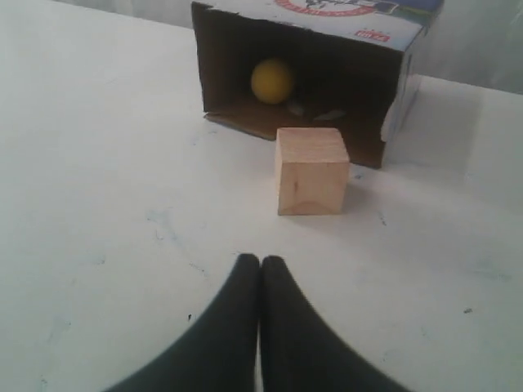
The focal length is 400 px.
In order to align with the cube at (311, 154), should the arm translate left or right? Reply in plain English. -> The cube at (311, 154)? right.
Estimate the sideways and vertical offset of the box at (316, 37) from the gripper's line of sight. (Unit: cm) Reply in plain English. -> Correction is 5.9 cm to the right and 6.4 cm up.
With depth held fixed, what translation aligns the gripper with the yellow tennis ball at (273, 77) in cm? Reply in plain English. -> I'd say 2.2 cm to the right and 1.2 cm up.
Determine the axial distance between the fingertips and the yellow tennis ball at (273, 77). (Unit: cm) Reply in plain English. -> About 43.4 cm, forward only.
Quick check: fingertips to the cube at (311, 154), along the approach axis, how far in cm? Reply in plain English. -> About 23.7 cm.
